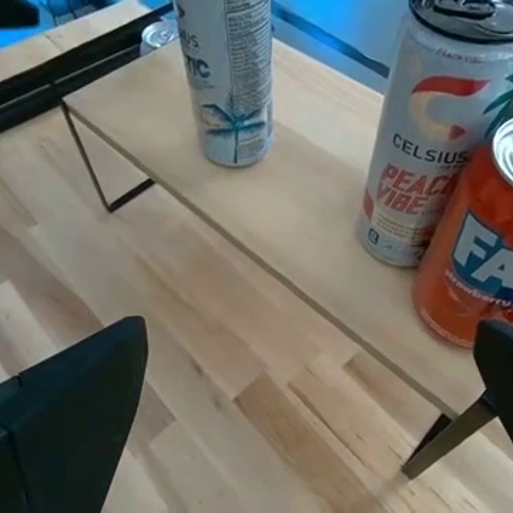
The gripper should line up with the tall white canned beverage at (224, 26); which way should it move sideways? left
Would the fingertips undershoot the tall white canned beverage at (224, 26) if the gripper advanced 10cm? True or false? true
